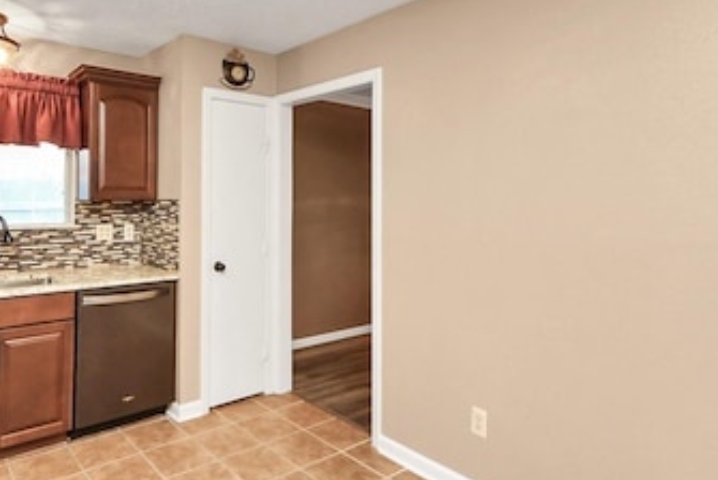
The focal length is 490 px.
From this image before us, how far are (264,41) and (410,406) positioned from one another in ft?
7.54

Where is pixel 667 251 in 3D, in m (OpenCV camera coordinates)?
(1.00, 0.01, 2.04)

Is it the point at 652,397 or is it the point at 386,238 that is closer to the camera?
the point at 652,397

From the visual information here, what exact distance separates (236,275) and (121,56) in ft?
5.72

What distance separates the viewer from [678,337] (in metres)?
2.05

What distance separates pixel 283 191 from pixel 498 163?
1.50m

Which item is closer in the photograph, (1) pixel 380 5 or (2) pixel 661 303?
(2) pixel 661 303

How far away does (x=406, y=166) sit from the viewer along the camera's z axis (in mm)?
2698

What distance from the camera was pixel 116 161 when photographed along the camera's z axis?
9.17 feet

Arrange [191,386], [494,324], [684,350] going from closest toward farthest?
1. [684,350]
2. [494,324]
3. [191,386]

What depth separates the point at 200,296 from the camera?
3.01m

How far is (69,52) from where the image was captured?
2781 mm

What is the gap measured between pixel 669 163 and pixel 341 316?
3.39 meters

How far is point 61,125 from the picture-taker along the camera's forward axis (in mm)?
2712

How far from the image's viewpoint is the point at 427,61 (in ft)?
8.41

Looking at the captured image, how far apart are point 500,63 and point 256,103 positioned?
5.16ft

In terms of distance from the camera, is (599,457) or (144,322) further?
(144,322)

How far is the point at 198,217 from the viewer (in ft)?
9.62

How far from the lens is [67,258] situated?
2.96m

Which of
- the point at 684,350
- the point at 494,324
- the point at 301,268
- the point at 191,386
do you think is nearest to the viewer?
the point at 684,350

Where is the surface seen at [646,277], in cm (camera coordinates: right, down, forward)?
(96, 11, 209)

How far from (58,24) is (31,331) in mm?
1741

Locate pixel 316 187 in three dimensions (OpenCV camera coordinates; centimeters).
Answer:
(-47, -52, 463)
